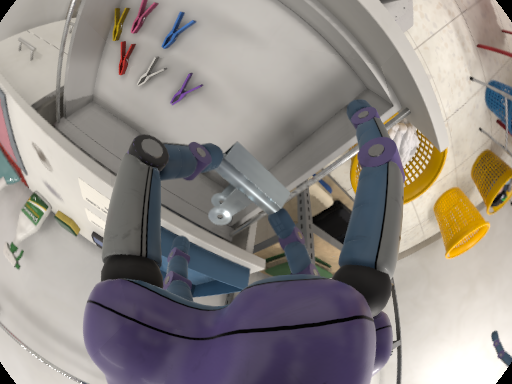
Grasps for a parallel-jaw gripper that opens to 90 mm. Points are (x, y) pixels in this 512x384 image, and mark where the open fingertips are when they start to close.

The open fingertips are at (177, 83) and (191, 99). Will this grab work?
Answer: Yes

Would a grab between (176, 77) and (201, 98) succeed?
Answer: Yes

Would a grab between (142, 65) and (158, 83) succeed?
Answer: Yes

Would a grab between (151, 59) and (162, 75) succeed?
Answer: Yes

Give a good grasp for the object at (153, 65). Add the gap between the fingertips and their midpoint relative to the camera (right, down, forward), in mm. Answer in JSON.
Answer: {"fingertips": [[145, 66], [156, 81]], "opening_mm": 42, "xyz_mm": [-210, -237, 275]}

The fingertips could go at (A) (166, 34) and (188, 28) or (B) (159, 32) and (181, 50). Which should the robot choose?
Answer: B

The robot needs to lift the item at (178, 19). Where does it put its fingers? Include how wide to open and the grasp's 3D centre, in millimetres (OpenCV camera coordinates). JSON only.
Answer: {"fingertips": [[170, 23], [184, 39]], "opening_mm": 47, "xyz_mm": [-139, -283, 217]}

